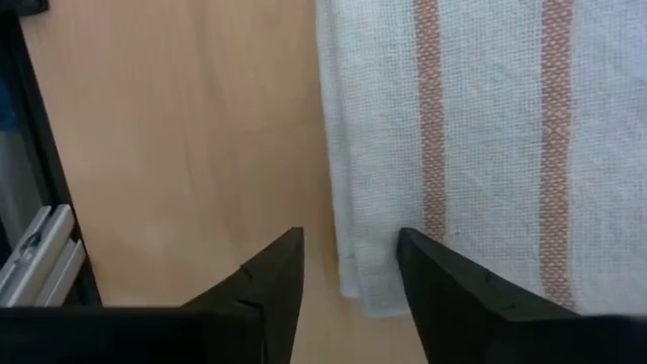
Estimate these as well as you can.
What's the distance from my viewpoint to pixel (579, 105)? Round it. The depth of pixel (579, 105) is 4 in.
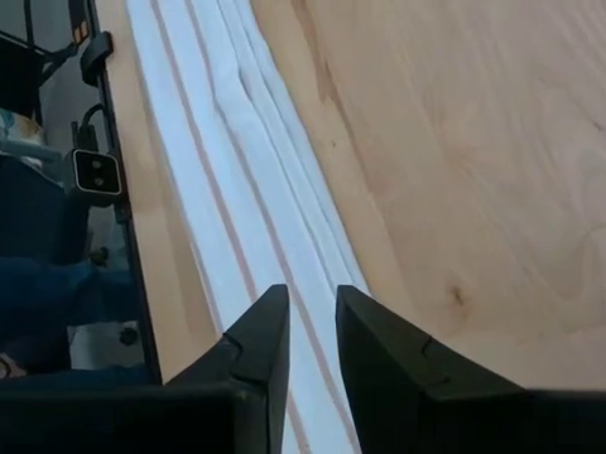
What's the distance from my viewpoint to pixel (261, 236)? Round it. The depth of pixel (261, 236) is 12 in.
